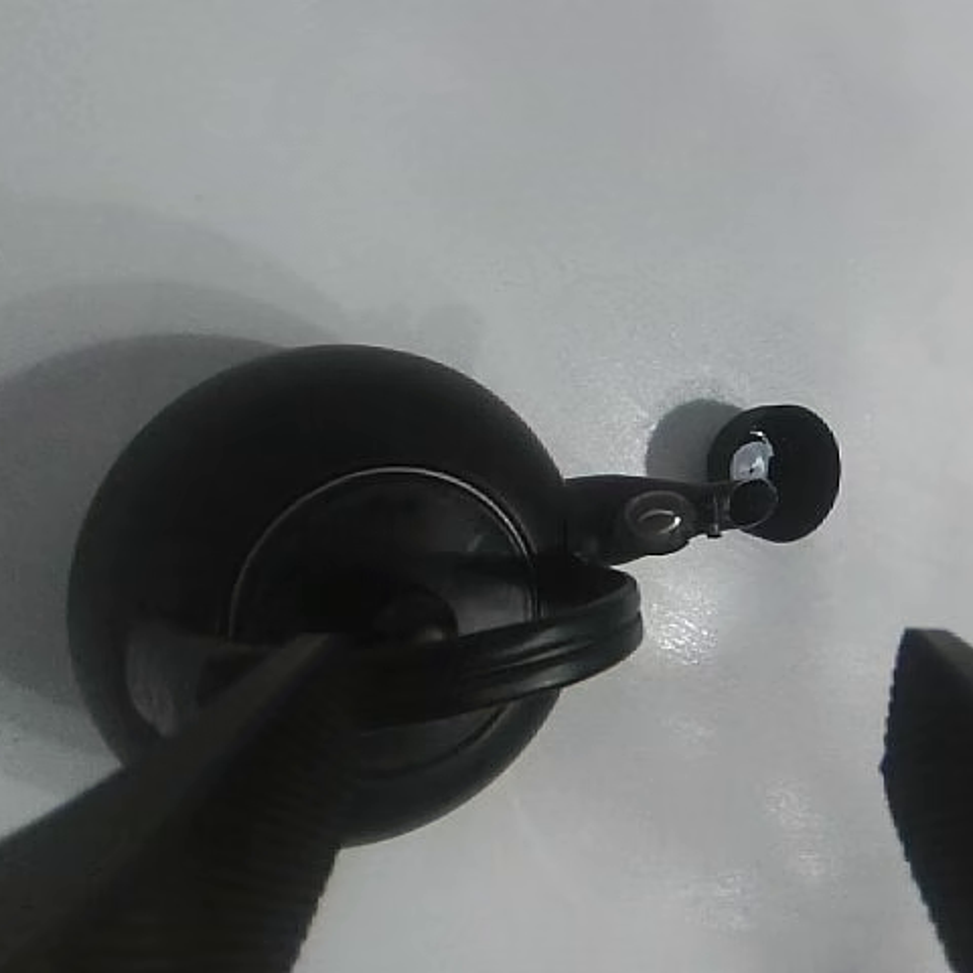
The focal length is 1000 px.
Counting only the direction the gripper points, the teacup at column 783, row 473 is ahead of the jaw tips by two hundred thirty-two millimetres.
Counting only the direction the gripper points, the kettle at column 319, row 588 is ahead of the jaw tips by ninety millimetres.
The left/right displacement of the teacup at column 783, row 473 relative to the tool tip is sixty-four millimetres to the right.
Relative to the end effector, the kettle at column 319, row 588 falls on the left.
